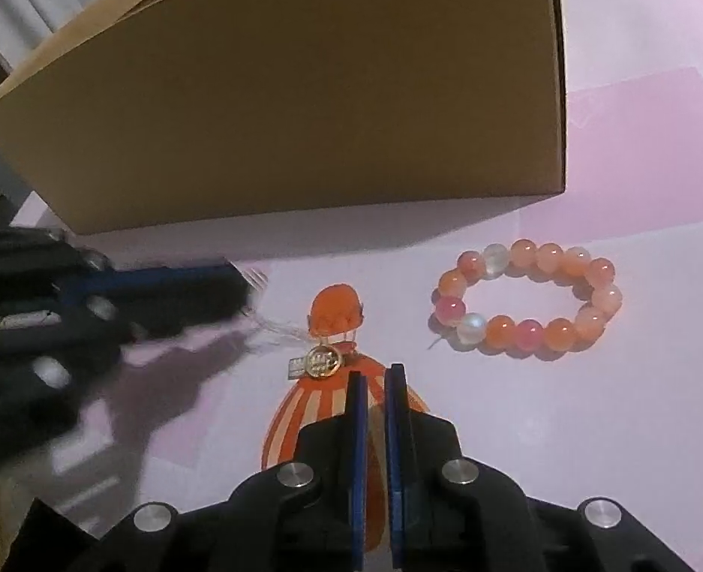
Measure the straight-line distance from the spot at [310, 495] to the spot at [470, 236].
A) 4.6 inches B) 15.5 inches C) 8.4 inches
A
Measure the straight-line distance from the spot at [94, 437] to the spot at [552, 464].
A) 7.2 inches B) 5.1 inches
A
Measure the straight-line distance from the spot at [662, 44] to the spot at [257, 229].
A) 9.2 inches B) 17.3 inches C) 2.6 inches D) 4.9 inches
A
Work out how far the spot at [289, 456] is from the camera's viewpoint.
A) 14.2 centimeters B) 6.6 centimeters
A
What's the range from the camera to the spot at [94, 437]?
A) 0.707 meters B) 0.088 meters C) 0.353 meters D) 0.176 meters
D
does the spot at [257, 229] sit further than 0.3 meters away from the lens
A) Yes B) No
B
